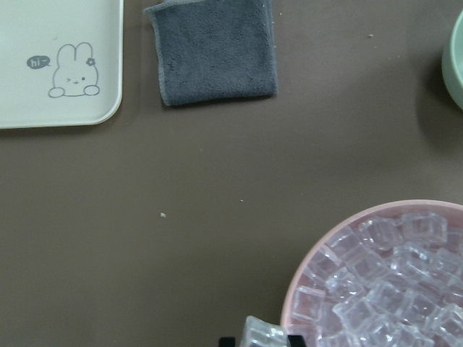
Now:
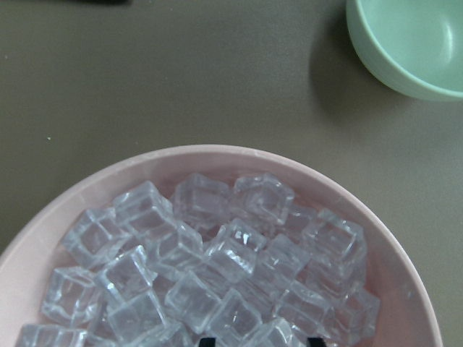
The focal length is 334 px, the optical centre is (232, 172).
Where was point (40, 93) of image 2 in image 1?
[228, 171]
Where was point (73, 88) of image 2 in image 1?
[249, 164]
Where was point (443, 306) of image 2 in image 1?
out of view
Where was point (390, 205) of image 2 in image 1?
out of view
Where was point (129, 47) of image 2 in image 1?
[281, 127]
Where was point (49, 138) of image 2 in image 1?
[240, 201]
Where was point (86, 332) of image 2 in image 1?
[324, 328]
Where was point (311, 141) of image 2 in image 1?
[429, 171]
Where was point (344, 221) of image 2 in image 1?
out of view
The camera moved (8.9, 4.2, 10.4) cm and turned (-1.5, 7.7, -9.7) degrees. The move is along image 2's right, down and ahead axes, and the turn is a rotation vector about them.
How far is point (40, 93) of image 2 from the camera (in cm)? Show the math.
Same point in image 1: (228, 171)
Lens distortion: small
Without the rotation = (228, 171) rotated by (1.5, -7.7, 9.7) degrees = (184, 158)
Shift in x = 184 − 40 = 144 px
Pixels from centre = 184 − 232 = -48 px
Depth = (focal length × move right − pixels from centre × move ahead) / shift = (334 × 8.9 − (-48) × 10.4) / 144 = (2972.6 − (-499.2)) / 144 = 3471.8 / 144 = 24.1 cm
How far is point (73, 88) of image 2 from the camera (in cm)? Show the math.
Same point in image 1: (249, 164)
Lens distortion: small
Without the rotation = (249, 164) rotated by (1.5, -7.7, 9.7) degrees = (206, 154)
Shift in x = 206 − 73 = 133 px
Pixels from centre = 206 − 232 = -26 px
Depth = (focal length × move right − pixels from centre × move ahead) / shift = (334 × 8.9 − (-26) × 10.4) / 133 = (2972.6 − (-270.4)) / 133 = 3243 / 133 = 24.4 cm
